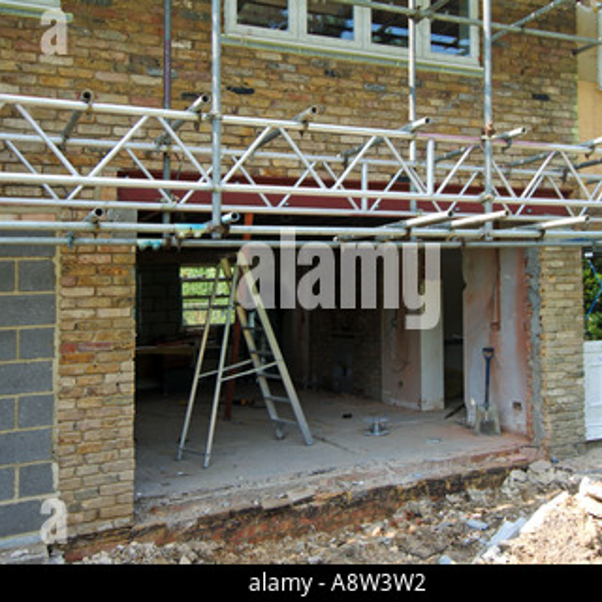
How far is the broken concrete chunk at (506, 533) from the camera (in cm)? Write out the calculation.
Edge pixels: (487, 542), (526, 520)
Physical span ≈ 34.3 cm
Span in pixels = √((526 − 487)² + (542 − 520)²) = 45 px
Focal length ≈ 680 px
Distance from the camera = focal length × physical span ÷ span in pixels = 680 × 34.3 ÷ 45 = 518.3 cm
